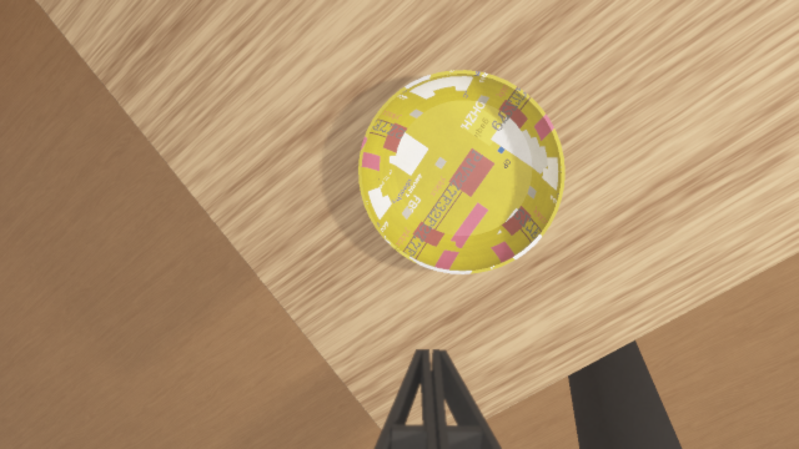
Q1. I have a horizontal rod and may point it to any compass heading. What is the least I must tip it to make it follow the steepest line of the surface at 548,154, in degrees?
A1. about 57°

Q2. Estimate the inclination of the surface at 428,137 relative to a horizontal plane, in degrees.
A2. about 0°

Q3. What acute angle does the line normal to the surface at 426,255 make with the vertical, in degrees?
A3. about 63°

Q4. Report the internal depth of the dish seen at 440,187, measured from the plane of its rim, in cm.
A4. about 2.5 centimetres

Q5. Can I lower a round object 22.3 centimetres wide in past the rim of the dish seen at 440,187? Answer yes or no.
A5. no

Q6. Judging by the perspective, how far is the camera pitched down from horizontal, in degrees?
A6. about 70°

